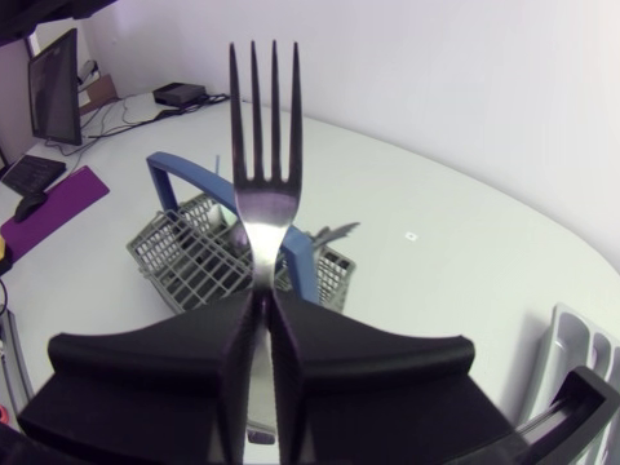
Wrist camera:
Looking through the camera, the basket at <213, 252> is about 281 mm away.
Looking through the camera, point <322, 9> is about 561 mm away.
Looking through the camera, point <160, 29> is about 940 mm away.
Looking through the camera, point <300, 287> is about 195 mm away.
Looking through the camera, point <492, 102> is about 476 mm away.
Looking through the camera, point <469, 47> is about 434 mm away.
